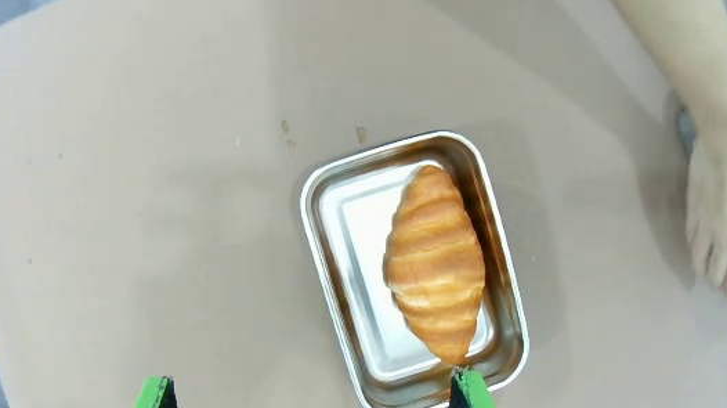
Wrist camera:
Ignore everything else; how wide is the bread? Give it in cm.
6.9cm
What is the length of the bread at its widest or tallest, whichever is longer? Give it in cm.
13.6cm
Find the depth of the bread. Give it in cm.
33.1cm
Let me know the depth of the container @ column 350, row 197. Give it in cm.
36.8cm
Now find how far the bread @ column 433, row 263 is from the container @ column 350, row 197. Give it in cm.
8.0cm
